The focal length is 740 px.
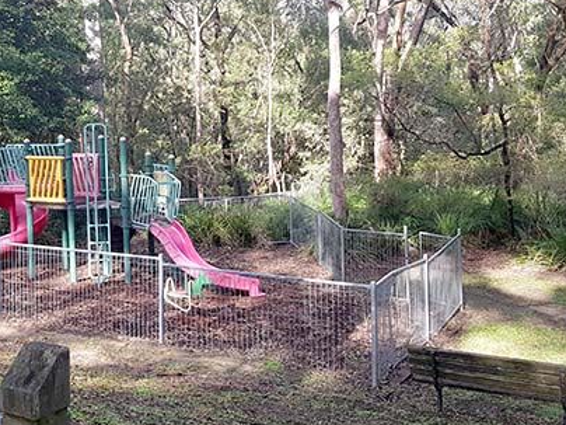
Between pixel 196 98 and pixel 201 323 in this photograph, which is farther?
pixel 196 98

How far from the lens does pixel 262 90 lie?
27963 mm

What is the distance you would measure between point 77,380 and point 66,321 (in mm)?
3534

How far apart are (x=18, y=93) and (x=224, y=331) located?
10446 millimetres

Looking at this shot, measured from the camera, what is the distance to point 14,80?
57.4 ft

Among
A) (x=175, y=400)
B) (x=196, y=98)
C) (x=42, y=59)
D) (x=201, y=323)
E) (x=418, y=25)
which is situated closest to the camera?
(x=175, y=400)

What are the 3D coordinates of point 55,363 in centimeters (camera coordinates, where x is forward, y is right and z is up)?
(218, -68, -46)

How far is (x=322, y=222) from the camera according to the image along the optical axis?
15.8 meters

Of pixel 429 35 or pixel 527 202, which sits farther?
pixel 429 35

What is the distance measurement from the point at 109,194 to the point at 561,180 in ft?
34.3

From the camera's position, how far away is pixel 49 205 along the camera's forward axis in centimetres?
1362

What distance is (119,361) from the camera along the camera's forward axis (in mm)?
9040

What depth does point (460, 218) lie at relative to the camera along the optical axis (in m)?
19.4

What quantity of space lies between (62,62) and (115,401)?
14.7 metres

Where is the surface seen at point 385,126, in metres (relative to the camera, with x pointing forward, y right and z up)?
(21.87, 2.98, 2.50)

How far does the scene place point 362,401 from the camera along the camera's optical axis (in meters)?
8.23

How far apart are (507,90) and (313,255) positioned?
19.8 feet

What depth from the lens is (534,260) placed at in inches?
683

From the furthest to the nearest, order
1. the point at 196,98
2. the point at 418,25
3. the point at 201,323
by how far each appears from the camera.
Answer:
1. the point at 196,98
2. the point at 418,25
3. the point at 201,323

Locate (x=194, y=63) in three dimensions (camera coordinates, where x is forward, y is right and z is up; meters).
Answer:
(28.39, -3.46, 5.78)

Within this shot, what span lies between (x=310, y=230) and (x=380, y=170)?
5.36m

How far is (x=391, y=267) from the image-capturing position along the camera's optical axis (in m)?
16.1

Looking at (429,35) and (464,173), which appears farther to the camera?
(429,35)
